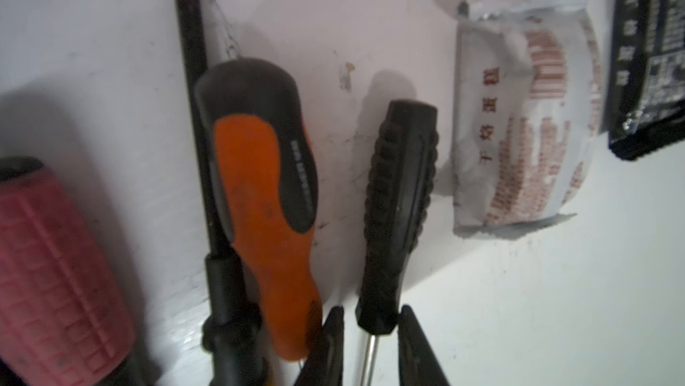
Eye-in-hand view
To point right at the black packet at x=675, y=37, I need to shift 10.2 cm right and 8.5 cm up.
The gap between the jaw tips and the slim black screwdriver at x=398, y=197 is about 4.9 cm.
To touch the orange-and-black screwdriver at x=268, y=180, the robot must shift its gripper 2.2 cm left, 5.9 cm up and 1.1 cm back.
Centering the tool tip on the white sachet at x=520, y=132 calls for a sideways translation of 4.4 cm right.
Depth-wise, along the approach, the black packet at x=675, y=37 lies in front of the fingers by 3.4 cm.
The camera is separated from the white sachet at x=520, y=132 by 7.7 cm.
